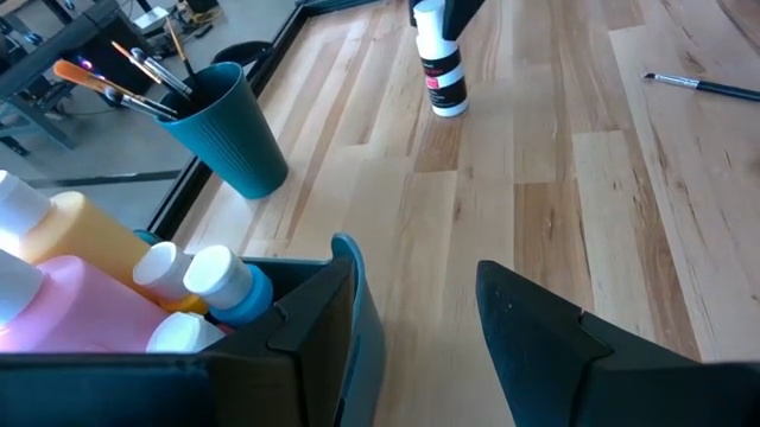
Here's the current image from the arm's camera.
With the gripper as reference, the white bottle at (439, 51) sits to the right.
With the gripper as reference, the small paint bottle at (230, 284) sits to the left.
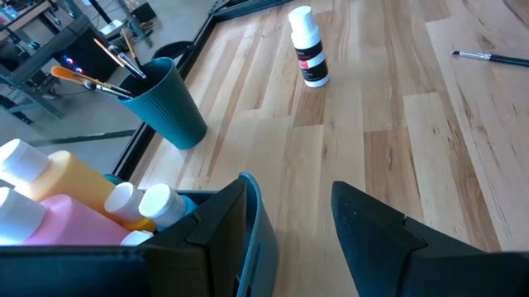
With the gripper as reference, the small paint bottle at (166, 206) sits to the left.
With the gripper as reference, the white bottle at (306, 36) sits to the right.
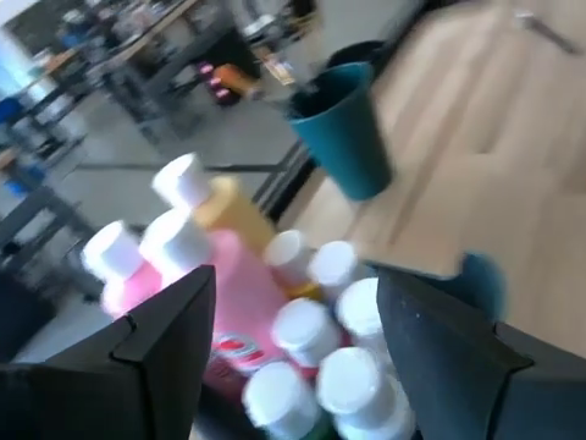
With the gripper as reference, the small bottle at (224, 209) sits to the left.
With the gripper as reference, the teal bin at (331, 116) sits to the right.
